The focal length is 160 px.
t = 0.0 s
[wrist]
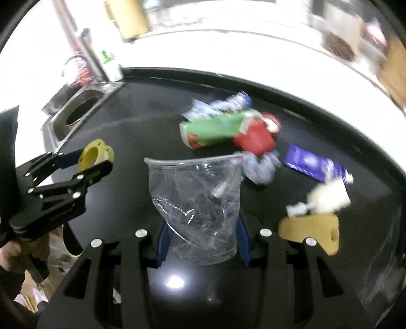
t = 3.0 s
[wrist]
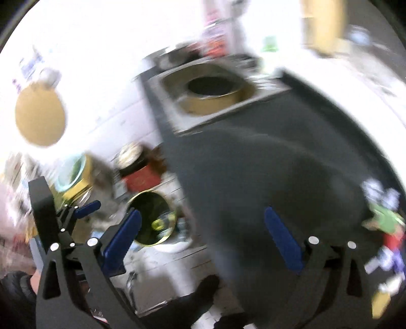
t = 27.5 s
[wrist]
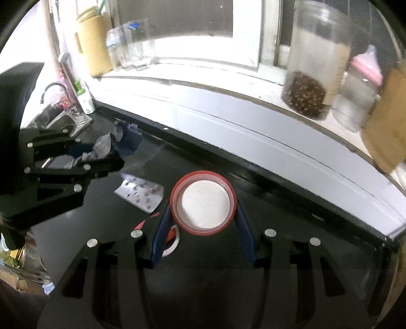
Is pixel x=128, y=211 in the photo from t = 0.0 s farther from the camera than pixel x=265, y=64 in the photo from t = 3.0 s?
No
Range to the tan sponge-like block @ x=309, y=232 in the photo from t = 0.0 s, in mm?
161 millimeters
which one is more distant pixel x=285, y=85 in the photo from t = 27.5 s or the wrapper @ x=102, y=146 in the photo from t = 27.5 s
Pixel x=285, y=85 in the photo from t = 27.5 s
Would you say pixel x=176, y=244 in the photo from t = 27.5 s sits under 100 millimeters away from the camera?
No
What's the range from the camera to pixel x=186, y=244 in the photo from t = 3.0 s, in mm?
733 millimeters
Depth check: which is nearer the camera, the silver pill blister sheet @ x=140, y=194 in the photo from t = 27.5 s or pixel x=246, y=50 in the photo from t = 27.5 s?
Pixel x=246, y=50 in the photo from t = 27.5 s
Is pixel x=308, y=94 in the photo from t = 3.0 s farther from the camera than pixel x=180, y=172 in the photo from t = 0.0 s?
Yes
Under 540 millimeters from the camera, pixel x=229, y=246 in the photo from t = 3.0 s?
Yes
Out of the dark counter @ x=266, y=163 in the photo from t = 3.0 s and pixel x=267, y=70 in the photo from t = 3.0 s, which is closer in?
The dark counter @ x=266, y=163 in the photo from t = 3.0 s
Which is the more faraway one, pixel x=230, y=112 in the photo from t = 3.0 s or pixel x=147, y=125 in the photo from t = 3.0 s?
Pixel x=147, y=125 in the photo from t = 3.0 s
